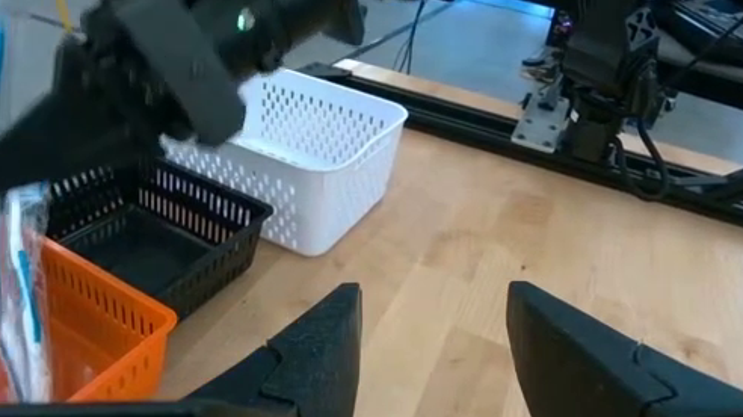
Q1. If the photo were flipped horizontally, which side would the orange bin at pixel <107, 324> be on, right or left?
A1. right

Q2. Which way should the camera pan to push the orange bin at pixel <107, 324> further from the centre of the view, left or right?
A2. right

